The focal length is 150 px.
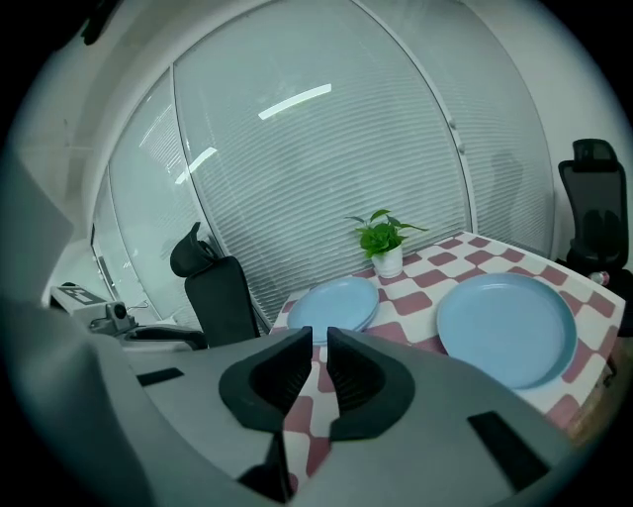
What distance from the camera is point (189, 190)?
542 millimetres

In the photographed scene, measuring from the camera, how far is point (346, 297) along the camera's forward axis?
16.80 inches

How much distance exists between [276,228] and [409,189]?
1.792ft

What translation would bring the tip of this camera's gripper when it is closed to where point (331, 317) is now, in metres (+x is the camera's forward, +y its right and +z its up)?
(0.274, 0.047, -0.118)

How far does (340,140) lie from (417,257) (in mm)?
507

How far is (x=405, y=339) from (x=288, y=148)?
66.9 cm

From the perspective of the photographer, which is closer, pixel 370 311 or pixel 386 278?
pixel 370 311

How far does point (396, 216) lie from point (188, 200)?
0.93 metres

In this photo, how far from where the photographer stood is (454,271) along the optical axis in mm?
320

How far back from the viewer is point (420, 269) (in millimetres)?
406

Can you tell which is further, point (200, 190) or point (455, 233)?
point (200, 190)

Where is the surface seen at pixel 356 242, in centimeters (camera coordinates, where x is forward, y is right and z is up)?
(57.4, 15.6, 4.6)

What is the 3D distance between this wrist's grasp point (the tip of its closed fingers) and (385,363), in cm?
6.4

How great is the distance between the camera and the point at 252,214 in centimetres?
57.8

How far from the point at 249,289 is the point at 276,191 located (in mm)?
485

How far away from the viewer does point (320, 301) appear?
459 millimetres

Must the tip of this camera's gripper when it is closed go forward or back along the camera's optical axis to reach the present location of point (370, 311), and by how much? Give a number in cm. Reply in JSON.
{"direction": "forward", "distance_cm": 21.8}

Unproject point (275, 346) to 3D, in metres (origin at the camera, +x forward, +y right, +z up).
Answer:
(0.066, -0.021, -0.046)

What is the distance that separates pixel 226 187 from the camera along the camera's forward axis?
549mm

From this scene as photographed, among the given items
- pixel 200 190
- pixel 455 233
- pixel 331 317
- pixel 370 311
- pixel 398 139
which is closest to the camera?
pixel 370 311

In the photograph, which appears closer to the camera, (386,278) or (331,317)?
(331,317)

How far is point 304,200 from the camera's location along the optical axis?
1.785 ft

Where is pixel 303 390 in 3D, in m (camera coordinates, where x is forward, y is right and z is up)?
(0.213, -0.025, -0.248)

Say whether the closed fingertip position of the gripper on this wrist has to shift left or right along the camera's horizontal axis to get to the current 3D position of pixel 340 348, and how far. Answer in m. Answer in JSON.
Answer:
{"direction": "right", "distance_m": 0.022}

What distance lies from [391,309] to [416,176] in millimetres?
493

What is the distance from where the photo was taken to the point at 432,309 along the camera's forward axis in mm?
262

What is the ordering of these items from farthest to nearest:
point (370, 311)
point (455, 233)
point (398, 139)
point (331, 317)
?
point (455, 233) → point (398, 139) → point (331, 317) → point (370, 311)
